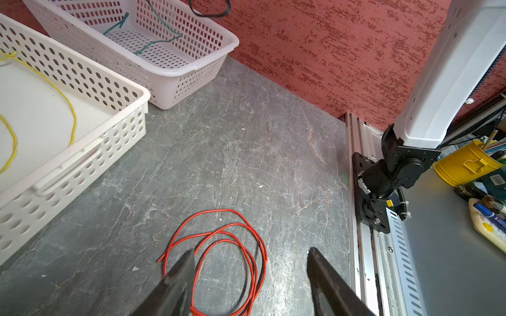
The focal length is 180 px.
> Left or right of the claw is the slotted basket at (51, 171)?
left
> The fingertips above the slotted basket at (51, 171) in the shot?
no
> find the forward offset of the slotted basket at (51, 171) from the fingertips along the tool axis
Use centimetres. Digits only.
7.7
